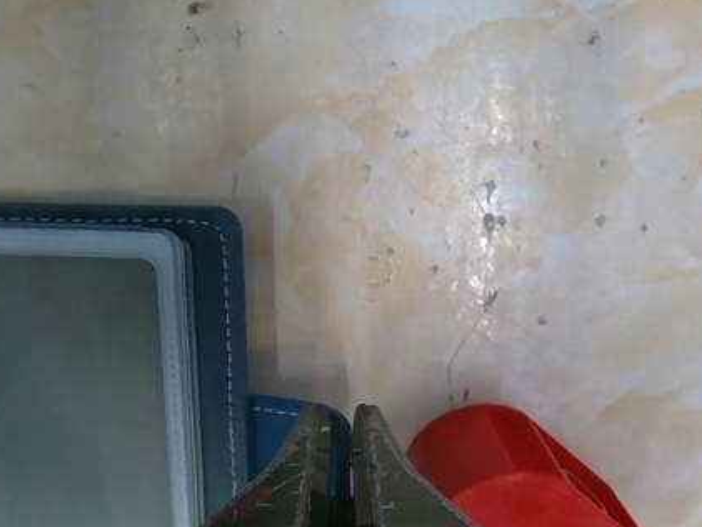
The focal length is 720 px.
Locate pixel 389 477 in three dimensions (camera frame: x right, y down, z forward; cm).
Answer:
(0.5, 3.0, 9.9)

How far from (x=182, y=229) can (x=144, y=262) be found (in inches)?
0.42

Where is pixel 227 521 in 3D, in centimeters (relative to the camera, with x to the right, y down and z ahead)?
(-1.5, 3.1, 8.5)

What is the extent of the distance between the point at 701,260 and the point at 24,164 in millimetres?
147

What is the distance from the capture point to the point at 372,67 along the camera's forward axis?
14.7 cm

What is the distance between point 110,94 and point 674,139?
117 mm

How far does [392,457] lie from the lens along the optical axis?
10.9 cm

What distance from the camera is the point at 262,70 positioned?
0.479 feet

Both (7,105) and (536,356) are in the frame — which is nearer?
(7,105)

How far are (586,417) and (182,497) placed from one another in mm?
99

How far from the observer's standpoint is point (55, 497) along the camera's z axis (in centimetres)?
16.8

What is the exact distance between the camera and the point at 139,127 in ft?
0.484

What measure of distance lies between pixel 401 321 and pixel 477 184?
34 mm

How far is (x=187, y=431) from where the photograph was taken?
0.164 m

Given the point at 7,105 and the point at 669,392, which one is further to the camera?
the point at 669,392

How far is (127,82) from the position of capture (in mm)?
145

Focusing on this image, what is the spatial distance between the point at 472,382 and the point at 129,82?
98 mm

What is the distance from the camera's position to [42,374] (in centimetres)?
15.8

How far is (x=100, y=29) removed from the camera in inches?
5.61

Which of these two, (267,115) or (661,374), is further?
(661,374)

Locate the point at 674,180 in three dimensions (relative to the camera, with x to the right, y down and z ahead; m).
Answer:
(0.071, -0.018, 0.157)
